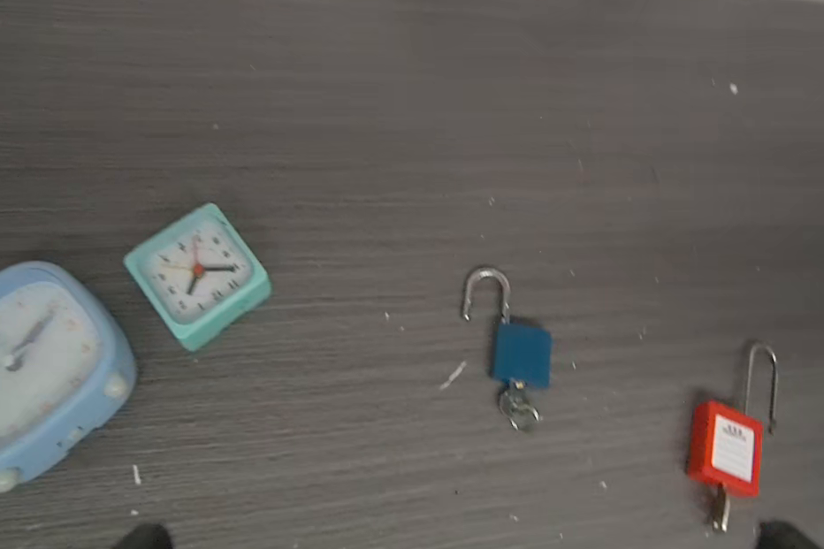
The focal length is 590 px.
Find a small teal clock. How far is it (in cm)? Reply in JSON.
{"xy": [196, 270], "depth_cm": 35.0}
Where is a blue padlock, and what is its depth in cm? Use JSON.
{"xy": [520, 344], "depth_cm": 39.0}
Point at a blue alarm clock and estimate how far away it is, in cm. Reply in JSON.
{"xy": [13, 369], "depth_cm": 29.9}
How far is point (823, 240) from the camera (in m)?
0.490
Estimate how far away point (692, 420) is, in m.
0.403
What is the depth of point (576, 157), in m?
0.475
